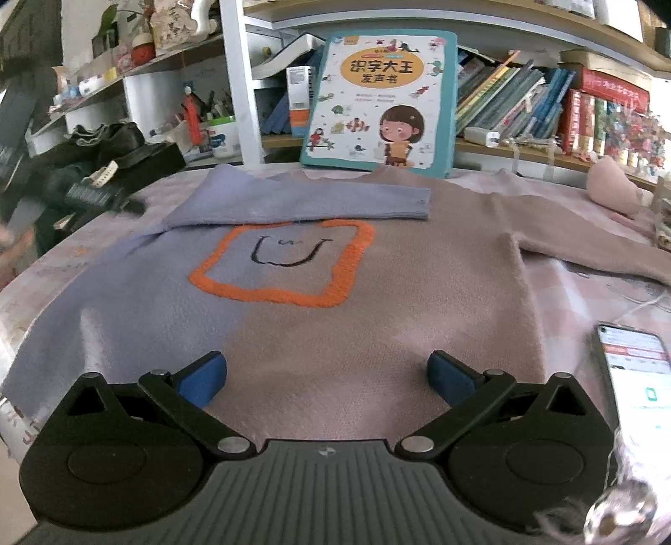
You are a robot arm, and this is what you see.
Between the picture book near x=382, y=101 and the spot at pixel x=240, y=497, the one that comes first in depth is the spot at pixel x=240, y=497.
Checking the spot at pixel x=269, y=21 against the beige sleeve near x=587, y=247, the farther from the camera turns out to be the spot at pixel x=269, y=21.
The nearer to the camera, of the bookshelf near x=524, y=105 and the dark box near x=155, y=169, is the bookshelf.
Measured point to point, the bookshelf near x=524, y=105 and the picture book near x=382, y=101 are 29.5 cm apart.
The spot at pixel x=162, y=41 is farther from the camera than the spot at pixel x=354, y=214 by 17.1 cm.
Along the camera's viewing axis, the knitted sweater near x=378, y=327 is 17.6 cm out.
The photo places the spot at pixel x=166, y=34 at a depth of 46.0 cm.
